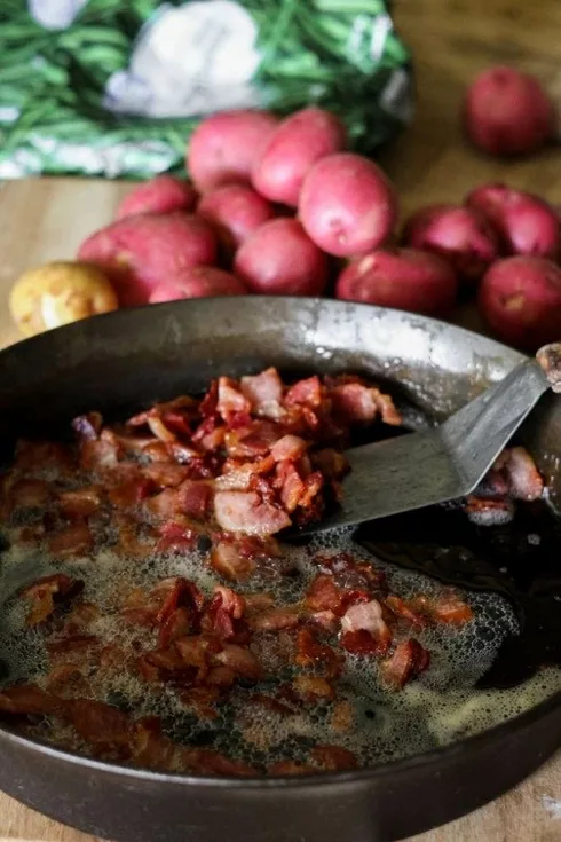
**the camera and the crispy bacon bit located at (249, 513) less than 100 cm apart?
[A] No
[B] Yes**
B

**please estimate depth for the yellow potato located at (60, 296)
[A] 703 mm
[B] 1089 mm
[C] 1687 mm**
A

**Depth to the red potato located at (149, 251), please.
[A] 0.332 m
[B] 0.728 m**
B

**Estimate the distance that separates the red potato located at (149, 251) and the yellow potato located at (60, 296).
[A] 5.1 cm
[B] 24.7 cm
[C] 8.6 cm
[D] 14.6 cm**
A

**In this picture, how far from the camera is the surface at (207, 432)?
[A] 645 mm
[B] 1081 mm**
A

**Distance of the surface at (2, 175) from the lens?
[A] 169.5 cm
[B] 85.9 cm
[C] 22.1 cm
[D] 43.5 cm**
B

